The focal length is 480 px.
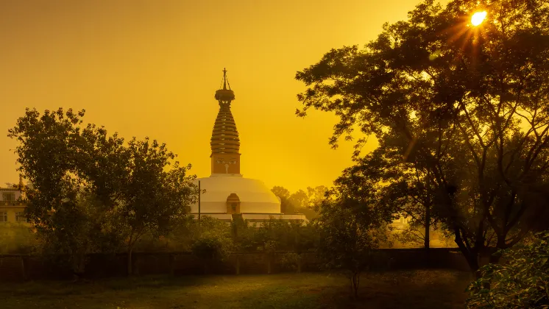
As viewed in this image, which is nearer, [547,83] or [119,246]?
[547,83]

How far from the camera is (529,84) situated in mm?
17734

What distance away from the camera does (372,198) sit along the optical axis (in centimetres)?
2270

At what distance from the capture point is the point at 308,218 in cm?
7269

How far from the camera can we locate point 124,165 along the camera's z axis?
2805cm

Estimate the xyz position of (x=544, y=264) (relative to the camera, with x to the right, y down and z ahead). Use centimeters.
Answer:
(339, 138, 603)

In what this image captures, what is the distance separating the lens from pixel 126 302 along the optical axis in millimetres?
20906

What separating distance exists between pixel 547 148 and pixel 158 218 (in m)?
21.0

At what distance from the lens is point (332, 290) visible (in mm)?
23578

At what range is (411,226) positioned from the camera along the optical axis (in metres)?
26.8

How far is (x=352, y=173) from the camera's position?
22.0 metres

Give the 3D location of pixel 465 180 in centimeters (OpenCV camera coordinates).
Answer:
(843, 115, 2119)

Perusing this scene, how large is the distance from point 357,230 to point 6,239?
966 inches

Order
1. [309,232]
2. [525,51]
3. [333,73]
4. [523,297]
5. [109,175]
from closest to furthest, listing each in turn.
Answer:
1. [523,297]
2. [525,51]
3. [333,73]
4. [109,175]
5. [309,232]

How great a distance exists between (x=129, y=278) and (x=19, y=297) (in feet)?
20.1

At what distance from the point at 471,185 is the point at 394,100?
553cm

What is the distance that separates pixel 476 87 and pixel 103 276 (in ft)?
74.2

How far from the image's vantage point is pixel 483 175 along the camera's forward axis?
2114 centimetres

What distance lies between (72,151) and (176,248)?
34.3 feet

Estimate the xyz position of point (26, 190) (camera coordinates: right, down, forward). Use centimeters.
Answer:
(-1394, 200, 2692)

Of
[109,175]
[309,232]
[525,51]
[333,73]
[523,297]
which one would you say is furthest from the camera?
[309,232]

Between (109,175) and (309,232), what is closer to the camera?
(109,175)
